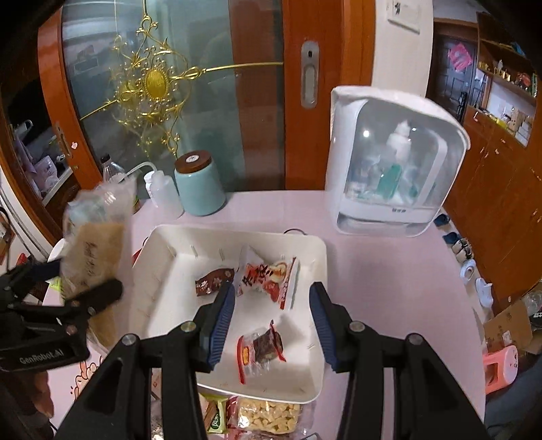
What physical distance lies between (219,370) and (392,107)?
496mm

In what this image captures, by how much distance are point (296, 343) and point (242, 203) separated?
0.353m

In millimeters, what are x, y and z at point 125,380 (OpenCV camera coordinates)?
(-48, 48, 41)

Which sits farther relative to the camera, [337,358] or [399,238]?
[399,238]

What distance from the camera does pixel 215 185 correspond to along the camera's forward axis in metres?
0.459

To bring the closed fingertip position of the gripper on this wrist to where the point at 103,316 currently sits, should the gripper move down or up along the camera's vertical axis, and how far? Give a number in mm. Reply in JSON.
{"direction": "down", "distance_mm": 26}

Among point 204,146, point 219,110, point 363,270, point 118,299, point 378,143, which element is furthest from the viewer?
point 204,146

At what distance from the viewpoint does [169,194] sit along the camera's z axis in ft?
1.461

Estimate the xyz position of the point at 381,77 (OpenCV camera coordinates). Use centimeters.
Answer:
(23.8, -33.8, 30.4)

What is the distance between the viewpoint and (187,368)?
53mm

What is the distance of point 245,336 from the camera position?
30.4 centimetres

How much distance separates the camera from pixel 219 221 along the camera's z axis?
1.575ft

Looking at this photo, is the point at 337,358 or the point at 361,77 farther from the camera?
the point at 361,77

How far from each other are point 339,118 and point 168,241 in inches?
15.64

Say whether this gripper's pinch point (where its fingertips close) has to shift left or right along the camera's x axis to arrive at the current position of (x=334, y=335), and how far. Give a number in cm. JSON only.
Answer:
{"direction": "right", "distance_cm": 2.4}

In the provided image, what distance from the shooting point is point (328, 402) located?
226 millimetres

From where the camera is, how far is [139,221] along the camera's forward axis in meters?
0.494

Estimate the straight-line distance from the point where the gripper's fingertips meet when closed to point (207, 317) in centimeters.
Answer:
5.5

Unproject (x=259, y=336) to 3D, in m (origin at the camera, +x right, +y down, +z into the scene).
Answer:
(-0.019, 0.164, 0.300)

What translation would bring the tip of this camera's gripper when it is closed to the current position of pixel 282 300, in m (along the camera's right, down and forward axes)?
(0.016, 0.075, 0.202)

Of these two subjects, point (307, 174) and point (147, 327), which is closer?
point (147, 327)

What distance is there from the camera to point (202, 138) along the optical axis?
0.473 meters

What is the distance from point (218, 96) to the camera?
1.290 ft

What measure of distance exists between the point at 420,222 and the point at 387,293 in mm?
168

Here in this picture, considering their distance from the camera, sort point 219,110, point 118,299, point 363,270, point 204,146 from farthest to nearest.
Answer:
point 204,146
point 219,110
point 363,270
point 118,299

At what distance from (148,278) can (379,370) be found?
15.17 inches

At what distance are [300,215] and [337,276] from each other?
173 millimetres
